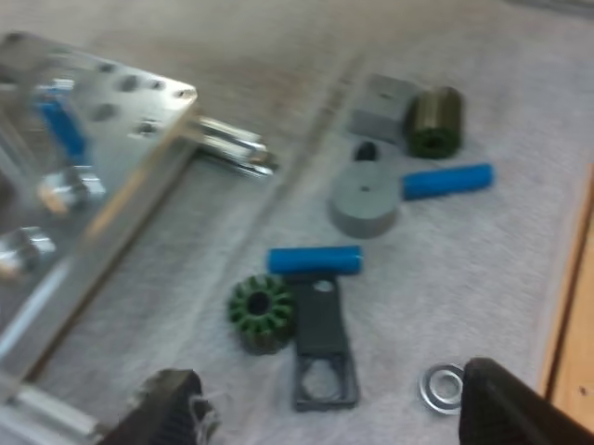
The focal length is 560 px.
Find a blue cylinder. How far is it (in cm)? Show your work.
Position in the image: (343, 260)
Endpoints: (268, 260), (362, 260)
Size in pixels = 362 - 268 = 94 px
Real size ≈ 6.3 cm
Depth = focal length · real size / size in pixels = 560 · 6.3 / 94 = 37.5 cm
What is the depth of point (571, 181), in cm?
41.6
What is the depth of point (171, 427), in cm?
8.7
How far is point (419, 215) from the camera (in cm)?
41.0
